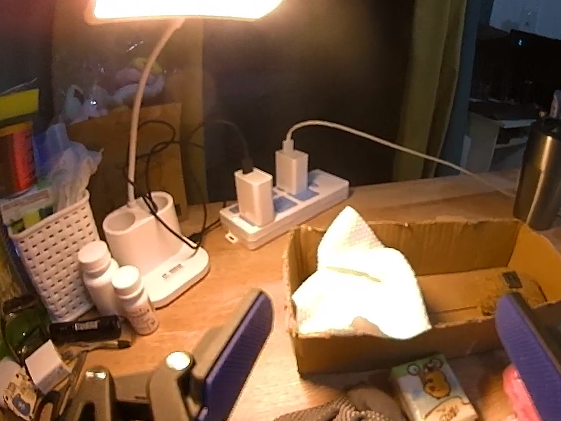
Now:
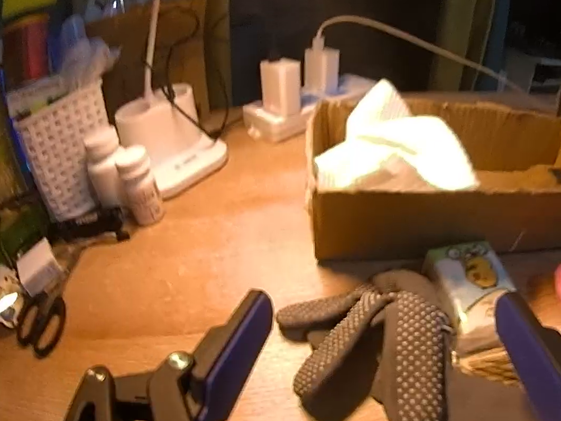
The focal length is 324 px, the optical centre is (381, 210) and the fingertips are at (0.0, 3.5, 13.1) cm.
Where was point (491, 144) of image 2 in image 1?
[450, 253]
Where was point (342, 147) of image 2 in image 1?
[315, 278]
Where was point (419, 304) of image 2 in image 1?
out of view
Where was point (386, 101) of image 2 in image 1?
[352, 227]
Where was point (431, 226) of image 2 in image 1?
[394, 348]
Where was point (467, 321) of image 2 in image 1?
out of view
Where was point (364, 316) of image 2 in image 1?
out of view
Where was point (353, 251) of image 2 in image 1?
[330, 367]
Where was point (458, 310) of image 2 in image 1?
[418, 417]
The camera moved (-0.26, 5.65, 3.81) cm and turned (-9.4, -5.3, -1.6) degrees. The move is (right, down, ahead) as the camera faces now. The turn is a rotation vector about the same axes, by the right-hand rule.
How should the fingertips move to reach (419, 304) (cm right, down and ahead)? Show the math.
Match in image 1: out of view, so can't triangulate
Estimated depth ≈ 14.5 cm
Right of the camera ≈ 1.8 cm
Down from the camera ≈ 4.4 cm
Offset = (right, down, depth) - fingertips = (1.8, 4.4, 14.5) - (0.0, 3.5, 13.1) = (1.8, 0.9, 1.4) cm
Is that point where the fingertips would close? maybe
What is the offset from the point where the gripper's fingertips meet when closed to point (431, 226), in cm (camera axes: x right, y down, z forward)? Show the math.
Match in image 1: (394, 348)
Lens distortion: too large to triangulate
Estimated depth ≈ 19.7 cm
Right of the camera = (x - centre x) · depth / focal length = (431 - 381) · 19.7 / 324 = 3.0 cm
Down from the camera = (y - centre y) · depth / focal length = (226 - 210) · 19.7 / 324 = 1.0 cm
Offset = (right, down, depth) - fingertips = (3.0, 1.0, 19.7) - (0.0, 3.5, 13.1) = (3.0, -2.5, 6.6) cm
Is that point where the fingertips would close? no
